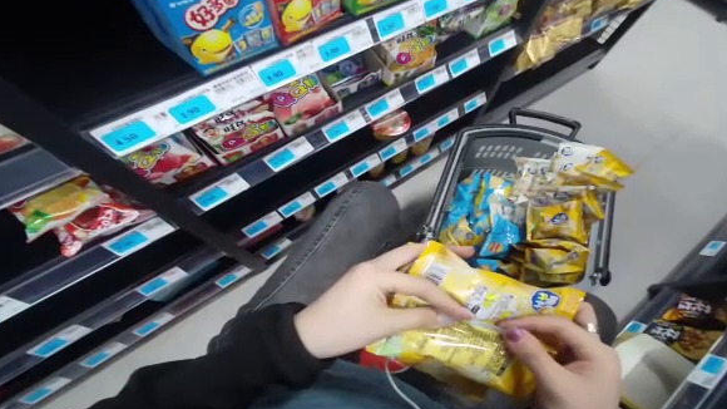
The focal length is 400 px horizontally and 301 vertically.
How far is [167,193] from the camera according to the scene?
0.559 metres

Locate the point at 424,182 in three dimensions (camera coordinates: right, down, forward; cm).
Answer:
(18.9, -8.8, 120.3)

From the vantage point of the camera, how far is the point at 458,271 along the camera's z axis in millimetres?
272

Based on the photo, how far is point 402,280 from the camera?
0.858 feet

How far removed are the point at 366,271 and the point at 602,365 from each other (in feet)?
0.551

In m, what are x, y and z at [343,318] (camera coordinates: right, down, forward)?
(-0.011, 0.093, 0.254)

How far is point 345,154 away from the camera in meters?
0.888

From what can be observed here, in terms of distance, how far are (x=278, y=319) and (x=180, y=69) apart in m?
0.316

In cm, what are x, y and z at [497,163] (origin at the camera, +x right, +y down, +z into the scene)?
(35.1, -14.0, 101.1)

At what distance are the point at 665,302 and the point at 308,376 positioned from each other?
1174 mm

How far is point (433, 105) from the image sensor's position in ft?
3.069

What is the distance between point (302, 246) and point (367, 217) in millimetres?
103

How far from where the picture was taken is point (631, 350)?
0.948 metres

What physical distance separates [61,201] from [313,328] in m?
0.437

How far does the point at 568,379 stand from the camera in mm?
236

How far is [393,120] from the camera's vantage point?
32.17 inches

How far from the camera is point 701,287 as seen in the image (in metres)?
1.051
